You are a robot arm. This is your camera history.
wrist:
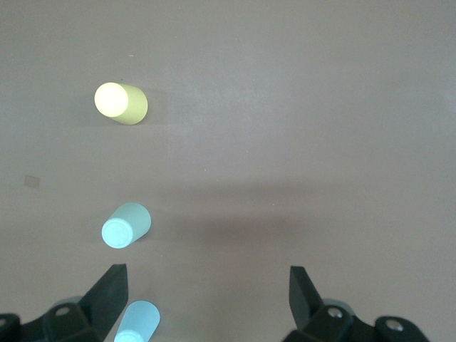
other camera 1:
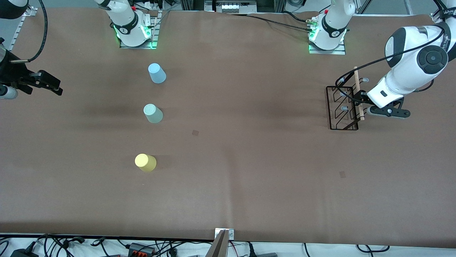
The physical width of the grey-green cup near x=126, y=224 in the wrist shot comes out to 0.067 m.
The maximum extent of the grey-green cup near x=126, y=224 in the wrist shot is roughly 0.098 m.
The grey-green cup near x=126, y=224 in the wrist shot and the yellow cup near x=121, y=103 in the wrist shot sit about 0.209 m from each other.
